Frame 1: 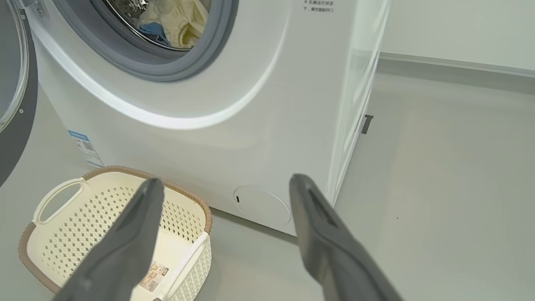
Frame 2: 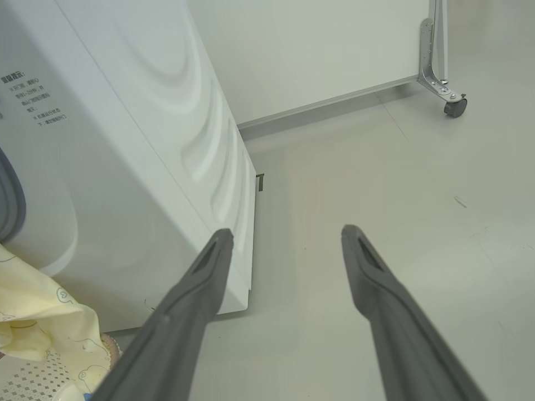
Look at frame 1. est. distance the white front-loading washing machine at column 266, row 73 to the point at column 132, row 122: 30.1 cm.
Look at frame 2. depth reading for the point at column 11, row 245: 40.8 cm.
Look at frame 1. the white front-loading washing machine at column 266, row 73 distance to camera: 37.9 cm.
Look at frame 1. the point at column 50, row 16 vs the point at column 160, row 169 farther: The point at column 160, row 169.
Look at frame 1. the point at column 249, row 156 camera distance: 48.8 cm.
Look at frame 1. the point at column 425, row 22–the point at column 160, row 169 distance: 75.9 cm.
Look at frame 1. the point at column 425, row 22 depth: 86.3 cm.
